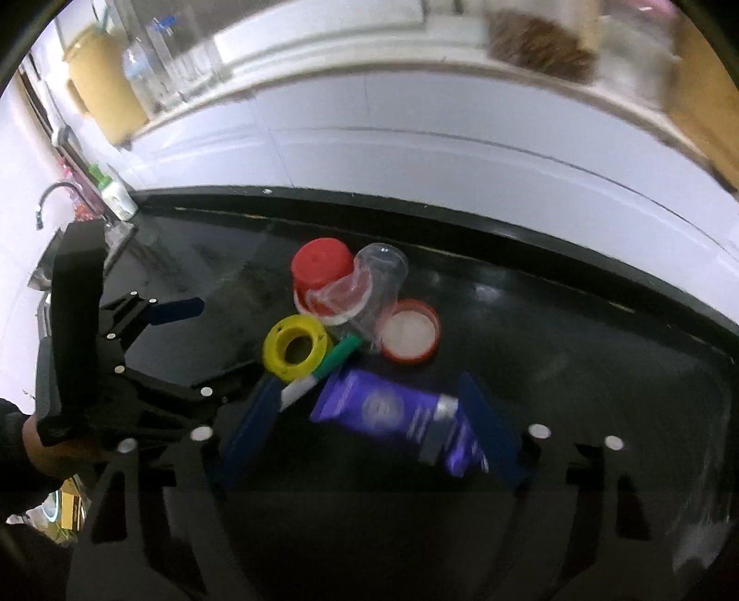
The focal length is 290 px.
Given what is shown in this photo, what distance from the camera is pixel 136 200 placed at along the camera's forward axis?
18.57 inches

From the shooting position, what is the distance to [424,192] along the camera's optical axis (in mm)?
238

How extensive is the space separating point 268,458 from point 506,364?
0.207 metres

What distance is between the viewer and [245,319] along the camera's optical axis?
0.266 m

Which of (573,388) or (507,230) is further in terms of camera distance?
(507,230)

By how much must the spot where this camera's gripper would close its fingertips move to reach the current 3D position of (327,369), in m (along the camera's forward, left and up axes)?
(0.083, 0.035, -0.014)

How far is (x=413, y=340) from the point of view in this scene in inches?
8.54

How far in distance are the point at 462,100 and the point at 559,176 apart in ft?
0.293

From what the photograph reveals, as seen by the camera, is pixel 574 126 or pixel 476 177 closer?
pixel 574 126

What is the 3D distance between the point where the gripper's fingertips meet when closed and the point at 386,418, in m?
0.077

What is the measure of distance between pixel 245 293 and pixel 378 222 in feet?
0.516

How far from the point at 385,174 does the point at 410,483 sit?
0.832 ft

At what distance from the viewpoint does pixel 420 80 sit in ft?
0.478

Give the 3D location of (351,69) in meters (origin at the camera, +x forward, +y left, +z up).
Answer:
(0.155, 0.014, 0.170)

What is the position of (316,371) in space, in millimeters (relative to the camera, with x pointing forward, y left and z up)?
(210, 42, -52)

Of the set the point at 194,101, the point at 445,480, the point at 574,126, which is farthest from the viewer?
the point at 194,101

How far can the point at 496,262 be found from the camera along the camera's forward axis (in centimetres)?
24.7

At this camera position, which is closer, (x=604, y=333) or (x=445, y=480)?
(x=445, y=480)

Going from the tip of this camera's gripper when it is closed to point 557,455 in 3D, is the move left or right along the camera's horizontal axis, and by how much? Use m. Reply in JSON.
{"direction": "right", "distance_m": 0.052}

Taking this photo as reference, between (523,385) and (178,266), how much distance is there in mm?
431

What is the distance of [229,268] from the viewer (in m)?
0.308

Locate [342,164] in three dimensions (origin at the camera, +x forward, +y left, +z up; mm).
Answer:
(244, 27, 130)

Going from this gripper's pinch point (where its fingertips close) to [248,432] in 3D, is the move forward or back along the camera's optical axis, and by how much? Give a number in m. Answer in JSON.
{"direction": "back", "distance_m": 0.049}

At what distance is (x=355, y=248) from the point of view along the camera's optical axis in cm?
28.7

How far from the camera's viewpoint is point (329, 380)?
21.7 cm

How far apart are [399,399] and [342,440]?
0.055m

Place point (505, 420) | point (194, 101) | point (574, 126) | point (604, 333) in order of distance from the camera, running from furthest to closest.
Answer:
point (194, 101) > point (604, 333) > point (574, 126) > point (505, 420)
